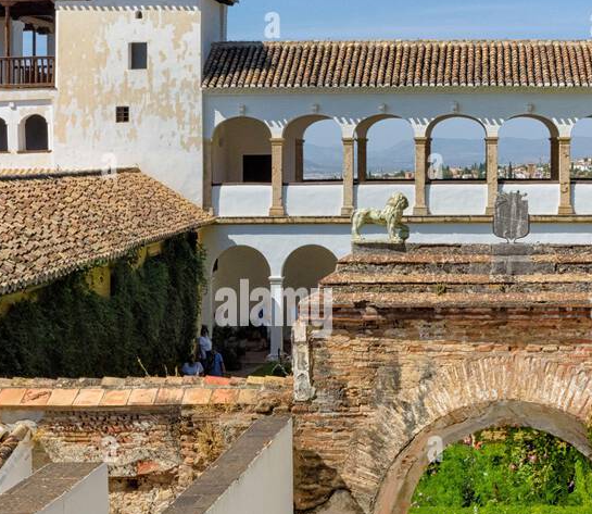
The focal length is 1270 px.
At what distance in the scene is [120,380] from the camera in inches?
425

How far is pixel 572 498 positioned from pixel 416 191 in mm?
9386

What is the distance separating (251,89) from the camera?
29723 mm

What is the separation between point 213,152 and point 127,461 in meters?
21.5

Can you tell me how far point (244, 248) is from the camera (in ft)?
106

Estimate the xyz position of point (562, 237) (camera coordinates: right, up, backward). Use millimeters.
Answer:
(6125, 435, -29384)

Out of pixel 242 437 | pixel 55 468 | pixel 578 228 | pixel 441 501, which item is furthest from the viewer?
pixel 578 228

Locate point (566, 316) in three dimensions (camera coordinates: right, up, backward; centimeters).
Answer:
(237, -53, -1112)

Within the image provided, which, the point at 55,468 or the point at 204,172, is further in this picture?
the point at 204,172

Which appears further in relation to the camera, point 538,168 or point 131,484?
point 538,168

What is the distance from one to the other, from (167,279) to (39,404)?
13.9 metres

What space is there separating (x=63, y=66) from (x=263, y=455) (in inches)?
854

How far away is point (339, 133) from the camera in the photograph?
1172 inches

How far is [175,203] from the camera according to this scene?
90.5ft

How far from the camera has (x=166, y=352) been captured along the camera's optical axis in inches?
911

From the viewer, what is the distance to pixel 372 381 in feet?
37.4

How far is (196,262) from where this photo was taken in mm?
27796

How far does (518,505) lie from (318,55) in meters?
12.7

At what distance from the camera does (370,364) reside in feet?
37.3

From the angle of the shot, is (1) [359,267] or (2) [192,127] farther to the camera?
(2) [192,127]

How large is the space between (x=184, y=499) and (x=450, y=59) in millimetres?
22578

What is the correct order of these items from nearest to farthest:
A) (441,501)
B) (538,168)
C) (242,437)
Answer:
(242,437), (441,501), (538,168)

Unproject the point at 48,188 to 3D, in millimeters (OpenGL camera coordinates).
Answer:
(-4016, 1102, -20604)
